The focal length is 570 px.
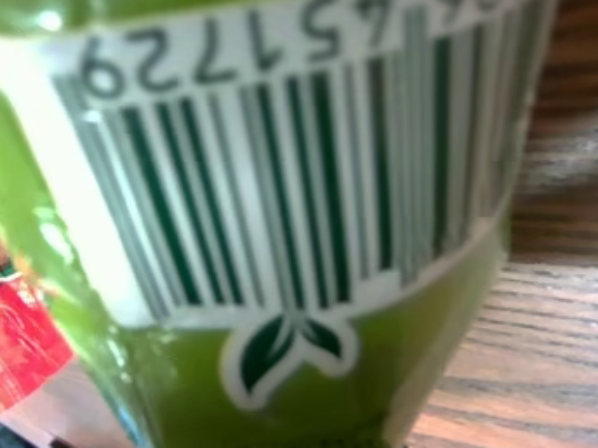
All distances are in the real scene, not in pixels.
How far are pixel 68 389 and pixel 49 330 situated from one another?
14.5 cm

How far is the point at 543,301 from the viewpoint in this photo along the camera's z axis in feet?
0.302

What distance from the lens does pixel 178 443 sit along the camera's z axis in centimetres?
6.1

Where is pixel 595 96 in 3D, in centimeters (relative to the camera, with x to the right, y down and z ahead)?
(3.6, -1.6, 6.9)

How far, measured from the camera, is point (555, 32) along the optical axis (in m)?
0.066

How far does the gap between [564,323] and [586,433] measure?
2.7 centimetres

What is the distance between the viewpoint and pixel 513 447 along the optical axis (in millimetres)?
119

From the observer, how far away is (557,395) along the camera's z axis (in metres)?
0.103

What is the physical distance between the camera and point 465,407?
4.71 inches

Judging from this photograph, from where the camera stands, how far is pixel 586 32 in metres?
0.065

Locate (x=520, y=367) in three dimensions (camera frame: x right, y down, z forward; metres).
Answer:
(0.040, 0.026, 0.104)

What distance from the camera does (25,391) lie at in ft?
0.569

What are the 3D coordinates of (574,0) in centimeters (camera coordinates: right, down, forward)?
(3.1, -2.5, 6.3)

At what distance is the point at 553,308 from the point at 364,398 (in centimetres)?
4.6

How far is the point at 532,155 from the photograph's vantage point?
78 mm

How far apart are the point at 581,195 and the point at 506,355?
38 mm
